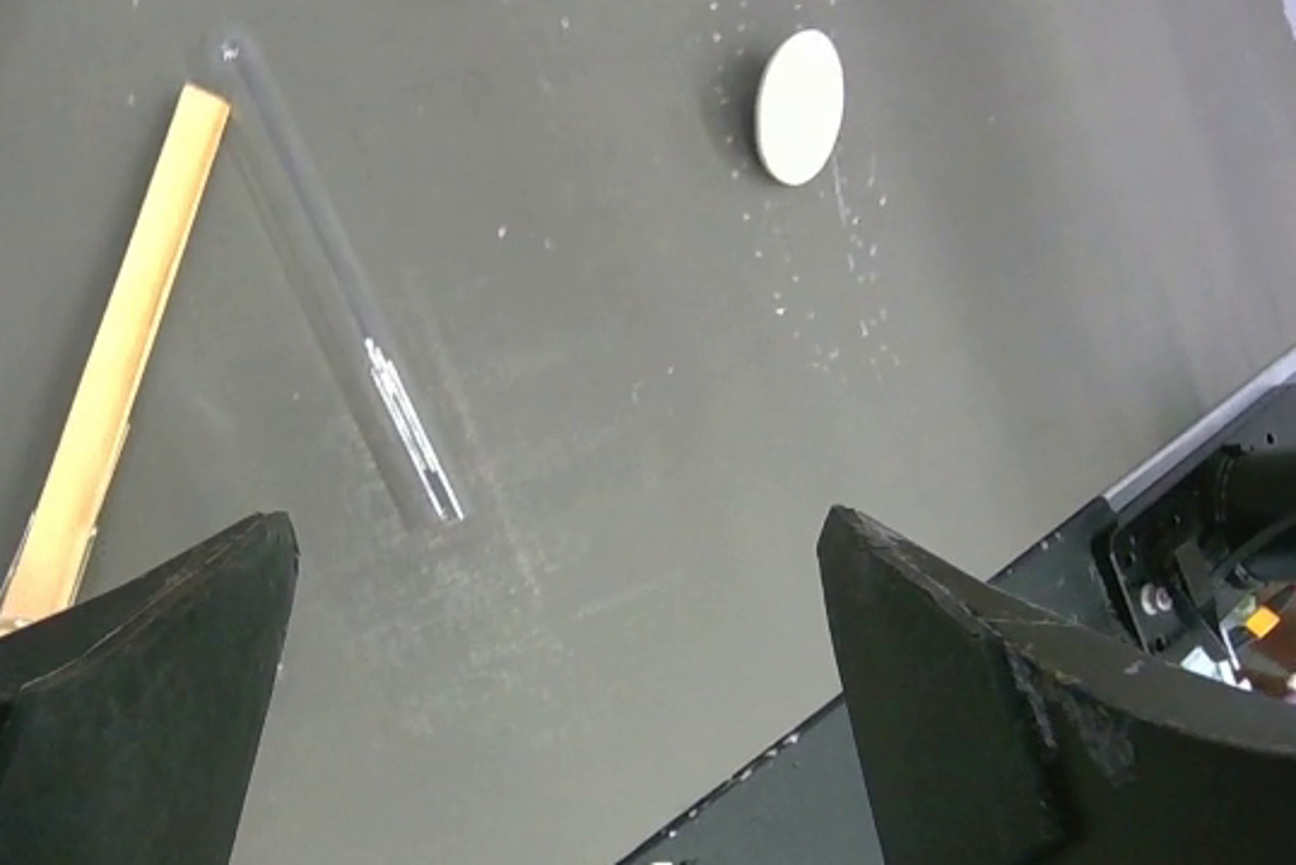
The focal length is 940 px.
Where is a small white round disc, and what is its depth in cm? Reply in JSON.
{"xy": [800, 109], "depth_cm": 33.7}
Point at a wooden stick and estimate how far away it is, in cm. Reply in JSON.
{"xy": [39, 591], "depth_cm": 20.8}
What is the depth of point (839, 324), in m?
0.355
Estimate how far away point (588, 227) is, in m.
0.307
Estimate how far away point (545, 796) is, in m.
0.278
